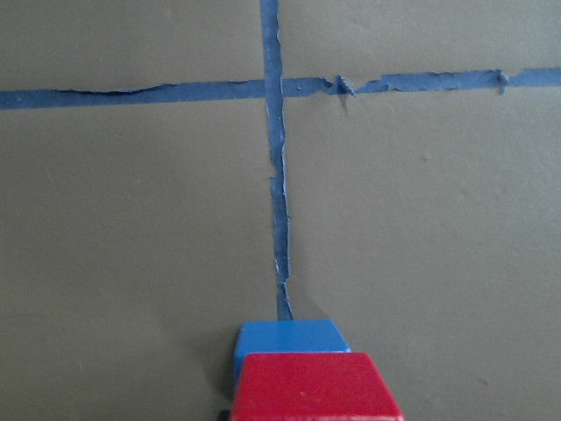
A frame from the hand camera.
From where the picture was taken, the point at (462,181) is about 22.4 cm away.
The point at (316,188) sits 22.1 cm from the camera.
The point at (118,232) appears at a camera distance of 21.8 cm.
